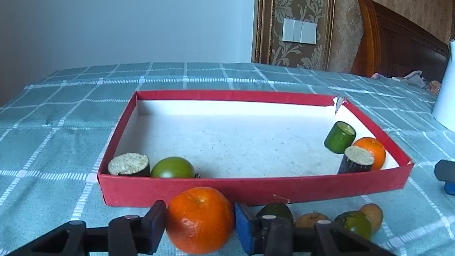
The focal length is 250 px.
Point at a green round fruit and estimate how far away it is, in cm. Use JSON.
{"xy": [175, 166], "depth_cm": 19.4}
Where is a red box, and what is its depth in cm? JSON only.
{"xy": [120, 190], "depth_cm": 18.4}
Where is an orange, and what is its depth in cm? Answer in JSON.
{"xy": [200, 215], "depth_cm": 15.0}
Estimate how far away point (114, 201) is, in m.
0.19
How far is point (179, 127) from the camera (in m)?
0.31
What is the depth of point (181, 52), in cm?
85.0
